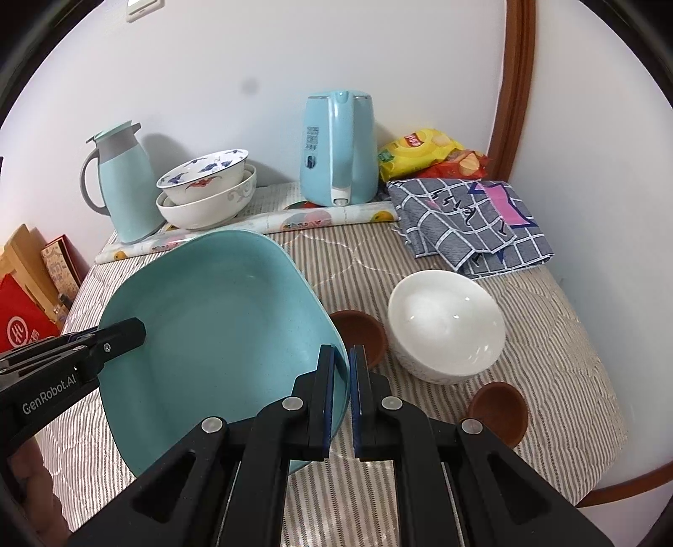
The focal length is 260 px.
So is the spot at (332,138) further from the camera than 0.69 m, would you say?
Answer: No.
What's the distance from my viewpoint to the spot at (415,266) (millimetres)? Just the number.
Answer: 359
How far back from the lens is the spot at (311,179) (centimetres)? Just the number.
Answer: 41.7
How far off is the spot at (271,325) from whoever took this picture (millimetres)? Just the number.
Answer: 163
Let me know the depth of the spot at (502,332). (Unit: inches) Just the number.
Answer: 8.6
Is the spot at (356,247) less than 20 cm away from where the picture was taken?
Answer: No.
